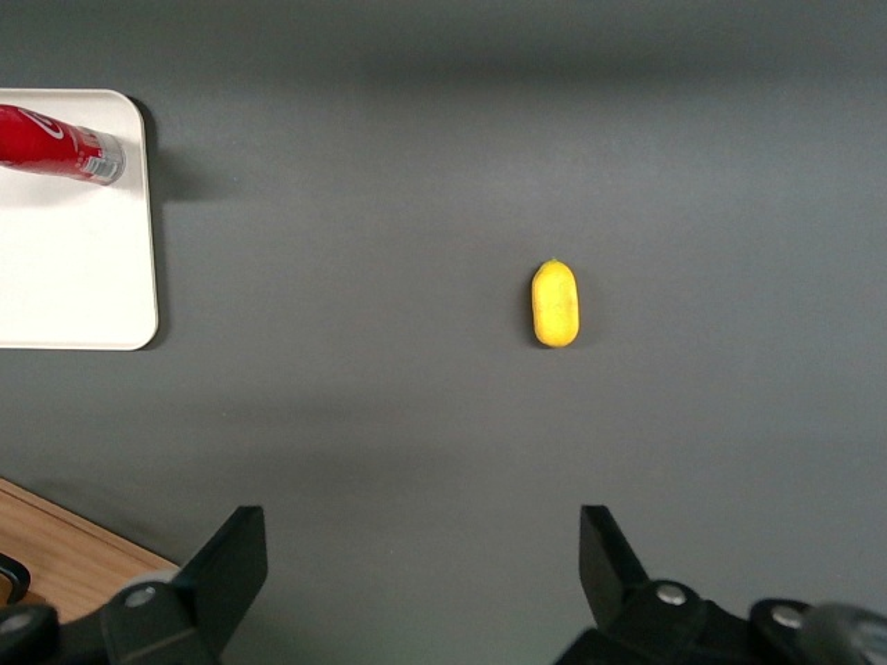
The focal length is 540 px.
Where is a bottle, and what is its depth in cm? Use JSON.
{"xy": [38, 144], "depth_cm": 42.8}
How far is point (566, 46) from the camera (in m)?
0.519
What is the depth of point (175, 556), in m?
0.607
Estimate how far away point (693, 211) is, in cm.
54.3
